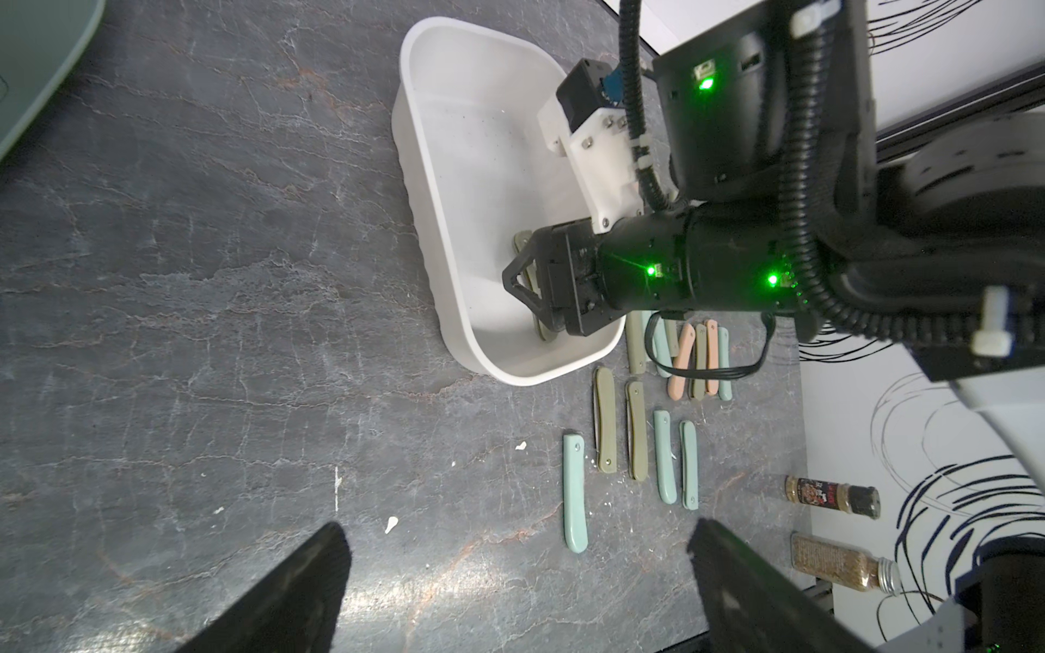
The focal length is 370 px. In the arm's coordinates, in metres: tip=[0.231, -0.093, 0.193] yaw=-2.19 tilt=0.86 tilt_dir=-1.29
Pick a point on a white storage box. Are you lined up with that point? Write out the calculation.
White storage box: pixel (430, 170)
Going straight down, the gripper lands at: (355, 451)
Gap right in the image ≈ 0.019 m
Gap up in the image ≈ 0.162 m
Image right, in the arm's axes = (cos(yaw), sin(yaw)) = (cos(-2.19), sin(-2.19)) = (-0.580, -0.814)
Image up, in the arm's axes = (-sin(yaw), cos(yaw)) = (0.814, -0.580)
Move = gap right · image right + gap up · image up = 0.019 · (-0.580, -0.814) + 0.162 · (0.814, -0.580) = (0.121, -0.109) m
Goal = tip + move = (0.231, -0.093) + (0.121, -0.109) = (0.352, -0.202) m
Length of the move = √(0.121² + (-0.109)²) = 0.163 m
Lined up (within 0.02 m)? 0.163 ≥ 0.02, so no
